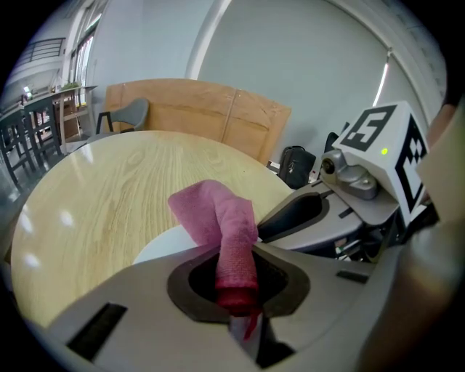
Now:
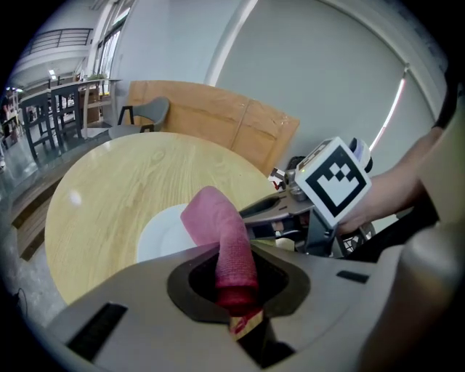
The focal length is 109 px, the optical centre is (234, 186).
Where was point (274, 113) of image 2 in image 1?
[263, 103]
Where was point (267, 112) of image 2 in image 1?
[256, 101]
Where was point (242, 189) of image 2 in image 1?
[251, 188]
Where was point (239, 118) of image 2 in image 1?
[226, 111]
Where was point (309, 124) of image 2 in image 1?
[299, 112]
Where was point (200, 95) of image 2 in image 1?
[181, 90]
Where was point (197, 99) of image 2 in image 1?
[179, 95]
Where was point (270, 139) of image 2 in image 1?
[262, 130]
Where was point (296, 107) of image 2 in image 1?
[285, 96]
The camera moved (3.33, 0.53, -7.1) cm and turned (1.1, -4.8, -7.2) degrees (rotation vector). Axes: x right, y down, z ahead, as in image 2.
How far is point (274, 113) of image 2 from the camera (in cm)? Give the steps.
In image 1: (263, 103)
Lens distortion: too large to triangulate
Estimated depth ≈ 70.9 cm
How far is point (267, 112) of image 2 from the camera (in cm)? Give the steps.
In image 1: (256, 101)
Lens distortion: too large to triangulate
Estimated depth ≈ 71.5 cm
